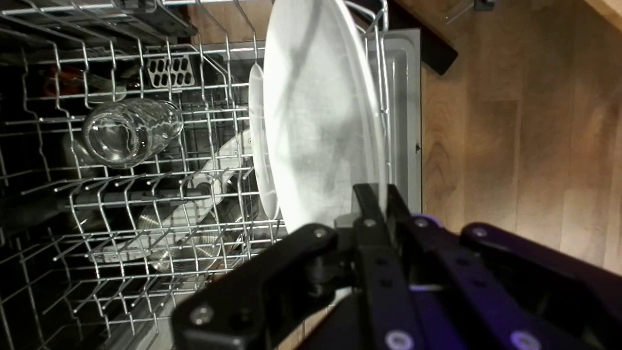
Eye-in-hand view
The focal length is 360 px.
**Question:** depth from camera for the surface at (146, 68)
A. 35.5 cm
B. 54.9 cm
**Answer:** B

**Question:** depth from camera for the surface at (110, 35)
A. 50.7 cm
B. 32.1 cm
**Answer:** A

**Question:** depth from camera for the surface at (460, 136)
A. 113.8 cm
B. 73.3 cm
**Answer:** A

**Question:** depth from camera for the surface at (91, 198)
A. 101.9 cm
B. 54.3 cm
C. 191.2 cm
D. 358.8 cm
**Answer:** B

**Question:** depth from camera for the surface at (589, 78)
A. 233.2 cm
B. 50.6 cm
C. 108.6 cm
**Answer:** C

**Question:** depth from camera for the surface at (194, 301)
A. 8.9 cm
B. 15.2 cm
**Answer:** A

